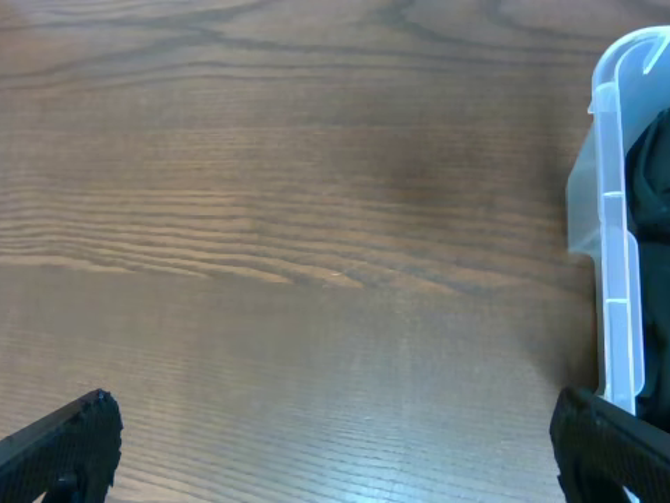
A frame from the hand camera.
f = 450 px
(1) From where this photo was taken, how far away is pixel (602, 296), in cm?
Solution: 22 cm
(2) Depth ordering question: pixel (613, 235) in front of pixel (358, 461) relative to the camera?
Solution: Yep
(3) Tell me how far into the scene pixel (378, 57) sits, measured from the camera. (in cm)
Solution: 41 cm
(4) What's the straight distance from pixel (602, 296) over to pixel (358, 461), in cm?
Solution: 21 cm
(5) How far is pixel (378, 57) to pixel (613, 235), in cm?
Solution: 28 cm
